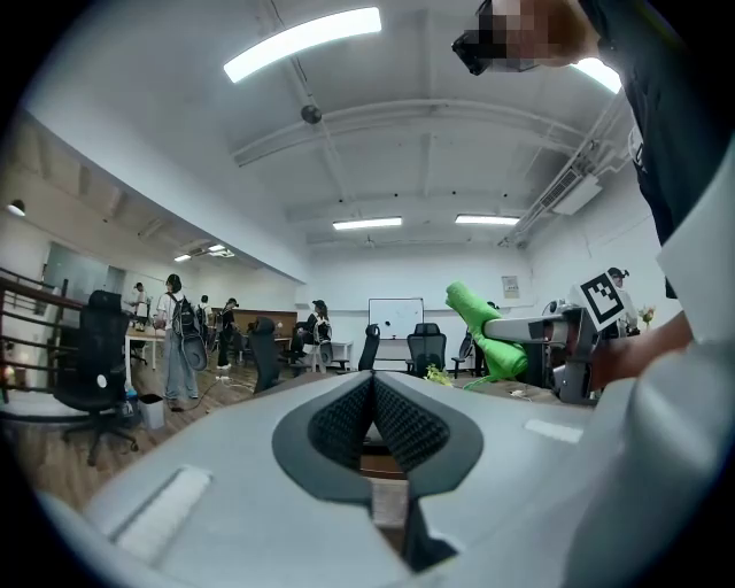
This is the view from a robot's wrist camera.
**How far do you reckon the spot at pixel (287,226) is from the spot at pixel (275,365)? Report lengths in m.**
2.84 metres

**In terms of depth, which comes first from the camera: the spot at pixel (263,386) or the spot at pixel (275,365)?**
the spot at pixel (263,386)

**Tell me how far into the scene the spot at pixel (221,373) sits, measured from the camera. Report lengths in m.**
2.54 metres

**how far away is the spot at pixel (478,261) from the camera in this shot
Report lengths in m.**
3.73 metres

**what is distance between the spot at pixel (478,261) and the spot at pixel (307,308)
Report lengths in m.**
4.32 metres

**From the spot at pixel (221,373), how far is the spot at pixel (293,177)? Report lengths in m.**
3.85 metres

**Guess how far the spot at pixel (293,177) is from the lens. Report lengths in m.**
2.45 metres

